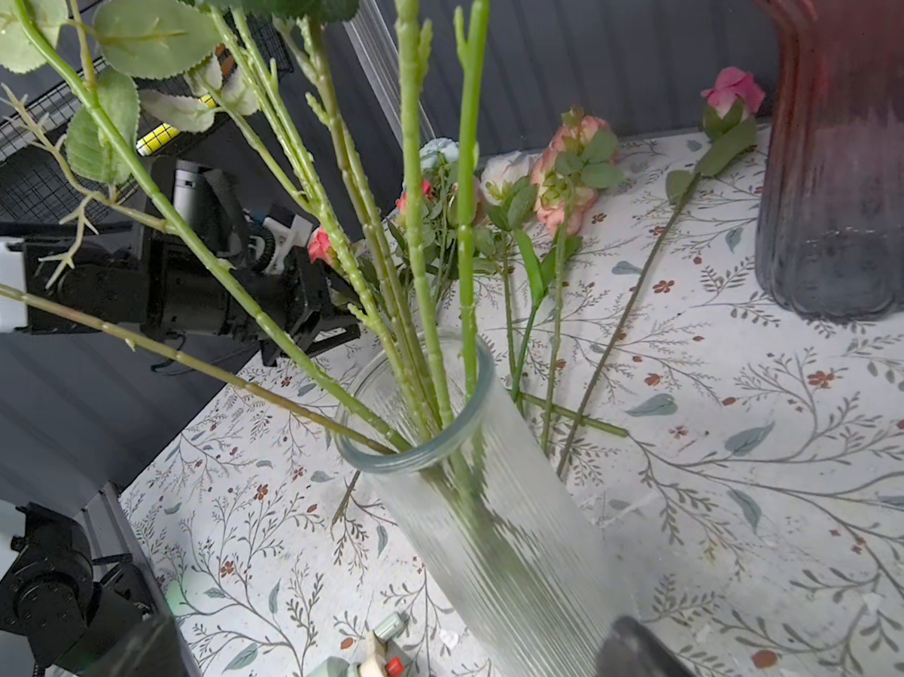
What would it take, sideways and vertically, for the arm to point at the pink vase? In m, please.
Roughly 0.274 meters right and 0.023 meters up.
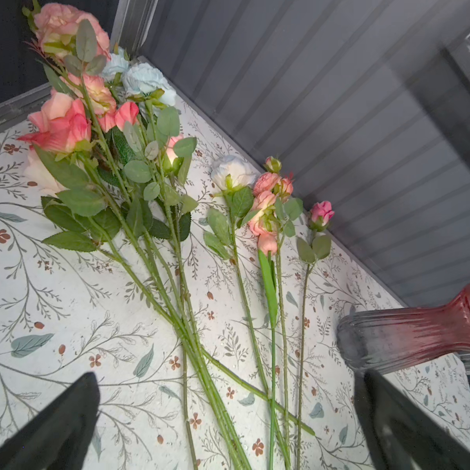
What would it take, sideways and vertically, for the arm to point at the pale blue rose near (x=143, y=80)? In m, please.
Roughly 0.113 meters left and 0.103 meters up.
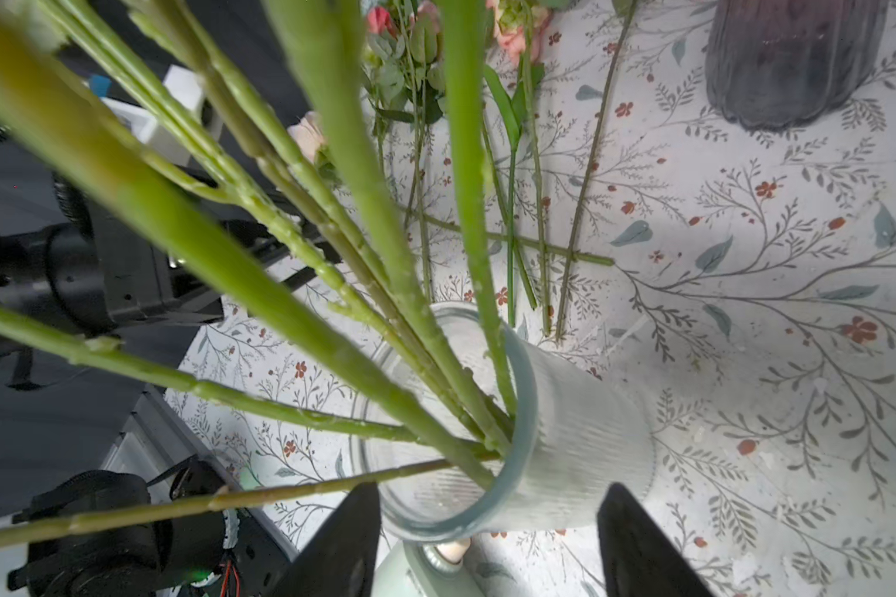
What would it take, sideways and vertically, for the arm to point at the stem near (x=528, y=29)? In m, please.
Roughly 0.047 meters right and 0.122 meters up.
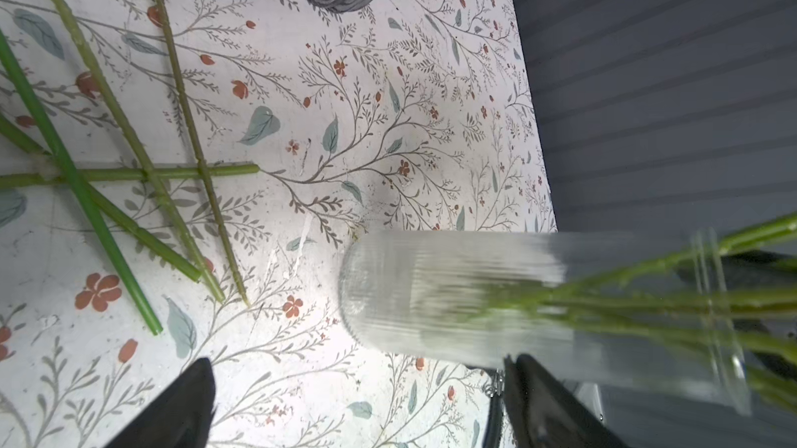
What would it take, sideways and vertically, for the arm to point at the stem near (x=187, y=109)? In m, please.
Roughly 0.095 meters left and 0.039 meters up.
